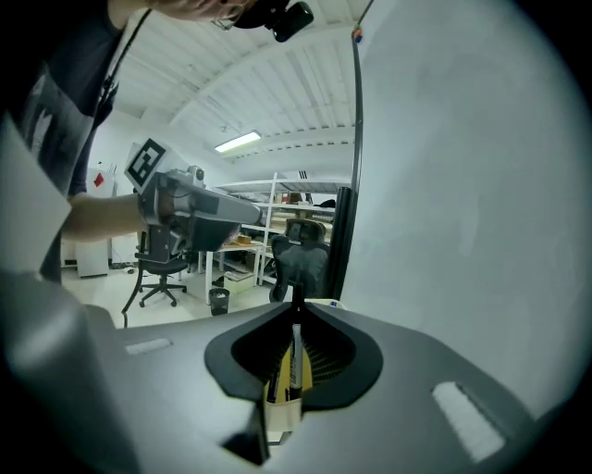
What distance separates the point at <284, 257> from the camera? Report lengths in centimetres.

107.2 centimetres

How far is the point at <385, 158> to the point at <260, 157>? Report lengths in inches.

140.6 inches

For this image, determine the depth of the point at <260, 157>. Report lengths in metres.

3.071 metres

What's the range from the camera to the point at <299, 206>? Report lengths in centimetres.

204.0 centimetres

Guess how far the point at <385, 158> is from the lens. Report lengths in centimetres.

14.4 centimetres

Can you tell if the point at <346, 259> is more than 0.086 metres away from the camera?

yes

